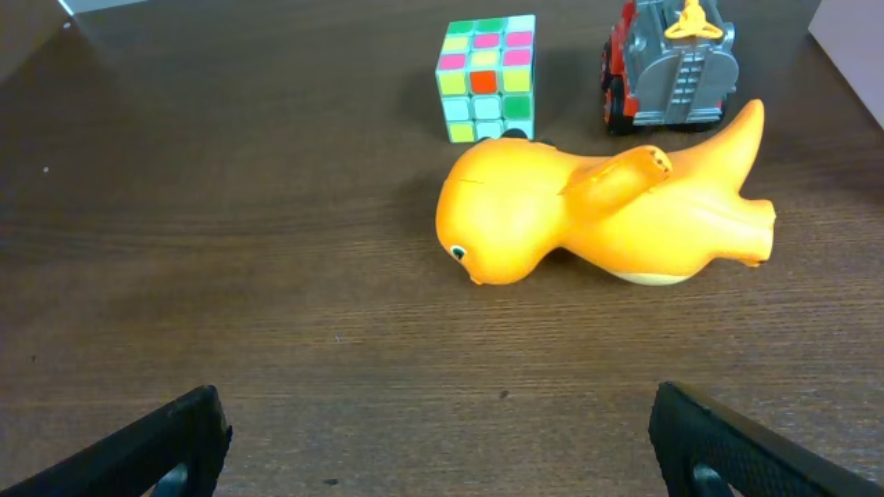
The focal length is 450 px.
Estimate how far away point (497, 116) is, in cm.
28.4
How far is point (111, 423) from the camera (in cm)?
23.0
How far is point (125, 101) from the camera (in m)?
0.43
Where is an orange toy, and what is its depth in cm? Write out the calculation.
Position in the image: (594, 214)
Opposite edges: (437, 233), (739, 188)
Apparent size = √((739 - 437)² + (233 - 188)²) = 305 px
True size ≈ 12.7 cm
Depth = focal length × true size / apparent size = 450 × 12.7 / 305 = 18.7 cm
